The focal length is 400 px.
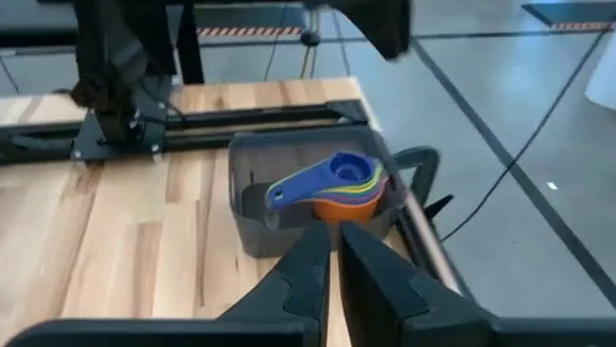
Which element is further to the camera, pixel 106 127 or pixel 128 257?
pixel 106 127

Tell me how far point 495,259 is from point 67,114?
57.72 inches

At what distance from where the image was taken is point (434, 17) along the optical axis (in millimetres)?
3152

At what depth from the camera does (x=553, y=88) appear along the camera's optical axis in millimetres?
2443

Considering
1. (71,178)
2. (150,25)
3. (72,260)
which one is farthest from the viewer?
(150,25)

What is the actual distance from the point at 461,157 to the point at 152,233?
173.0 cm

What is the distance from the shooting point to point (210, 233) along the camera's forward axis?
1.601 ft

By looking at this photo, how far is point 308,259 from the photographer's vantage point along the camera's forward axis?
3.13 inches

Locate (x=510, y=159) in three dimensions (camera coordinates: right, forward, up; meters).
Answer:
(0.985, 1.940, 0.069)

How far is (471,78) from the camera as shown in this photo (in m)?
2.489

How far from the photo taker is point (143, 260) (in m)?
0.455

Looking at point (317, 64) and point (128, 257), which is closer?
point (128, 257)

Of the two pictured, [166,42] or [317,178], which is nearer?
[317,178]

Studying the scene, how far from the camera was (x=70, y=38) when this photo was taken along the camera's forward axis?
747 millimetres

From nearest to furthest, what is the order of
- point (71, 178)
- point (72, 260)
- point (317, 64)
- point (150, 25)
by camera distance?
point (72, 260) → point (71, 178) → point (150, 25) → point (317, 64)

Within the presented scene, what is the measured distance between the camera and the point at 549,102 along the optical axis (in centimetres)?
233.9

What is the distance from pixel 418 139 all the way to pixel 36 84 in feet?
6.967

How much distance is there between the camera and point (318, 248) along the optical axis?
87 mm

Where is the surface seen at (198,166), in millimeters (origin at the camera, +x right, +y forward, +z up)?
(-159, 570, 10)

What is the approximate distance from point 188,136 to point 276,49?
2145 millimetres

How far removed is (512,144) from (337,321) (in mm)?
1925

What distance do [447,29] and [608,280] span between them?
2.129m

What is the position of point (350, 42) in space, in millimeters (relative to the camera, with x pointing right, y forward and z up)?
(297, 2788, 929)
